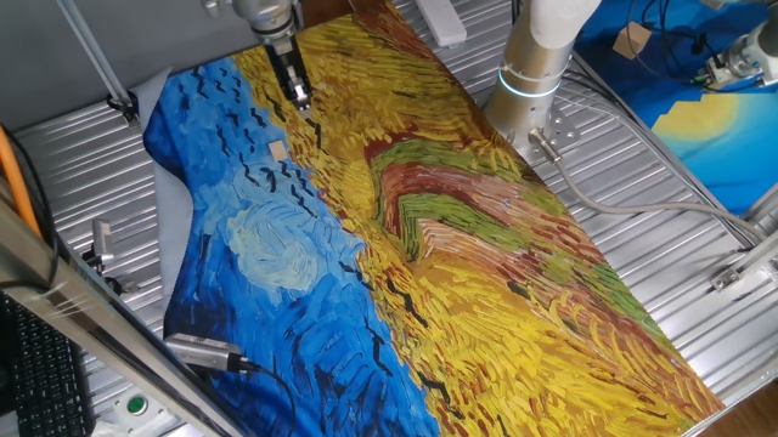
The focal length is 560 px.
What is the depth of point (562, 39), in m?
0.979
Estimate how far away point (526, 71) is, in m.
1.051
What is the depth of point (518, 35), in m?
1.014
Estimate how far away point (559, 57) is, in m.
1.020
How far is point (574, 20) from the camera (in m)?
0.941
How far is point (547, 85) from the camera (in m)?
1.079
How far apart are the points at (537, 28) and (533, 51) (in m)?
0.057
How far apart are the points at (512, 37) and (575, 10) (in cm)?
14.0
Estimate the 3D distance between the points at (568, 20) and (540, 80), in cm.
14.5
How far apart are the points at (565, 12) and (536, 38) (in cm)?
7.0
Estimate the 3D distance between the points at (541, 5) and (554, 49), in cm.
11.1
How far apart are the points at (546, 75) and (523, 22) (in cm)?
11.8
